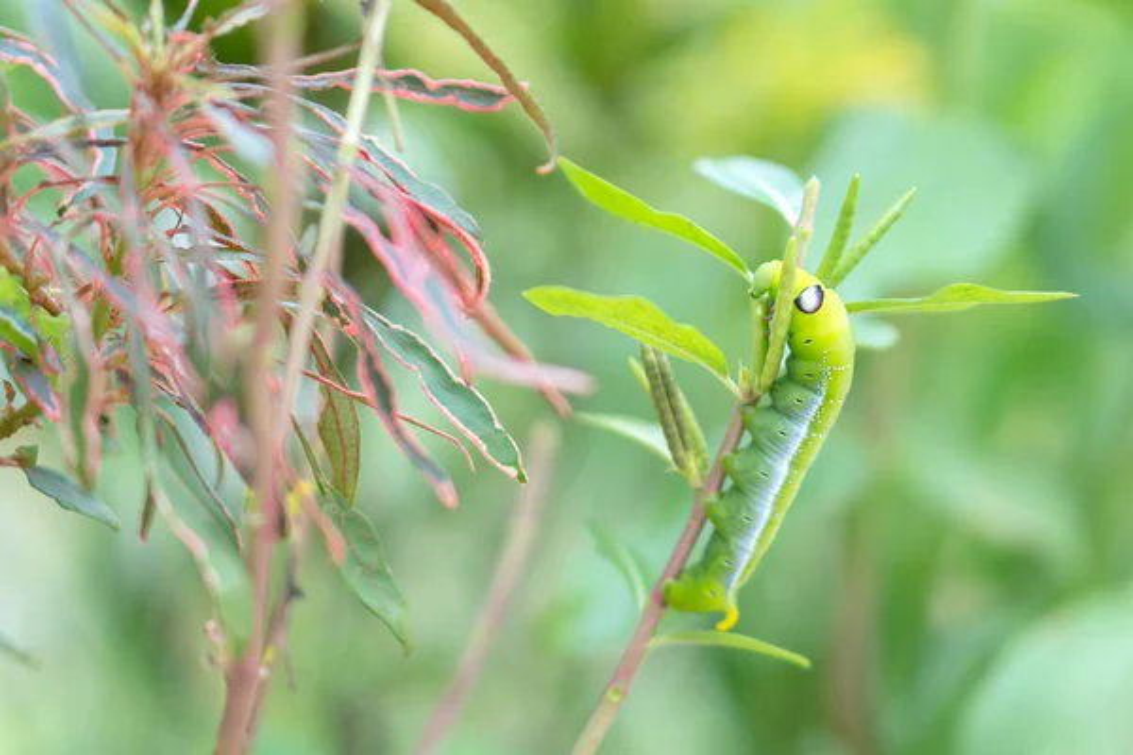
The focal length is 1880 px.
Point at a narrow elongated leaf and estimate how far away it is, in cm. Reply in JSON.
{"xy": [391, 85], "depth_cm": 36.4}
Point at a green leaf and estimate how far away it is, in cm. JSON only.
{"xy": [956, 301], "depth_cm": 35.2}
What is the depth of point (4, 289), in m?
0.331
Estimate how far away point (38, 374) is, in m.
0.339
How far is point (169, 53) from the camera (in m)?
0.328
